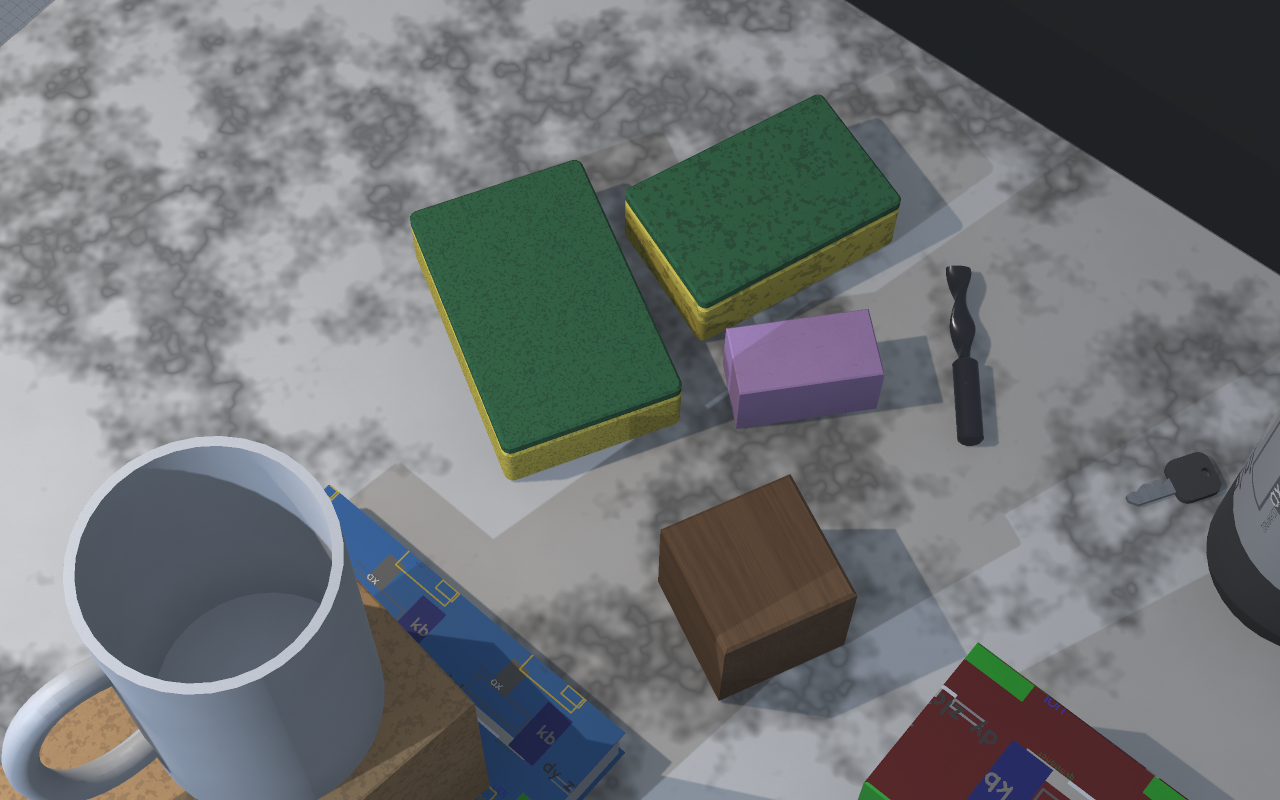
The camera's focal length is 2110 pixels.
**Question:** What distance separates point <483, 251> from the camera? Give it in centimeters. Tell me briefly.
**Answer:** It's 83.1 centimeters away.

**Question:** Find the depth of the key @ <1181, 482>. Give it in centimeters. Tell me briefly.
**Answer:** That's 81.9 centimeters.

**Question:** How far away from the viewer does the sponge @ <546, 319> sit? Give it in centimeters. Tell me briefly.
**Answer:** Somewhere near 81.7 centimeters.

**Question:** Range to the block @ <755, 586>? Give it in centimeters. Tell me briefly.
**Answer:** 74.5 centimeters or so.

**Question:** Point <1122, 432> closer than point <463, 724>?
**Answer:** no

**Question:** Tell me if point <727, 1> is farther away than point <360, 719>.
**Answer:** yes

